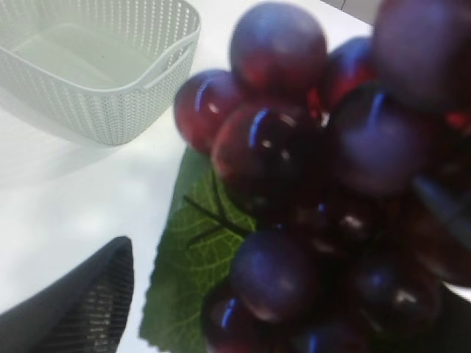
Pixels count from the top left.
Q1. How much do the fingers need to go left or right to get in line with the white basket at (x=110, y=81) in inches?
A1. Left by 5.5 in

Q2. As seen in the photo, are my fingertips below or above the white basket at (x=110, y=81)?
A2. Below

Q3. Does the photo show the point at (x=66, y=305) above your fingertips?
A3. No

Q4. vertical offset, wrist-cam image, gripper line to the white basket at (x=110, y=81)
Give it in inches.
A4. Up by 0.6 in

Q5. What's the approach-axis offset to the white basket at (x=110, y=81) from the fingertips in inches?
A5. Approximately 11.7 in

